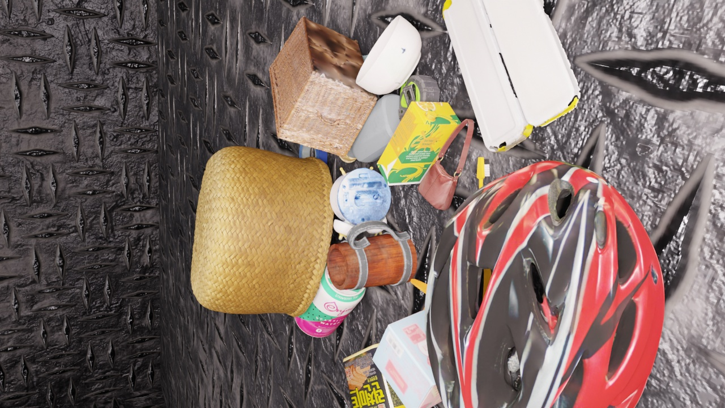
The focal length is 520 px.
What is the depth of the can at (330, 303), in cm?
91.5
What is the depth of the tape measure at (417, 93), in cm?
69.8
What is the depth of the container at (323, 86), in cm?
79.5
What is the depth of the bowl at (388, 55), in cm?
70.3
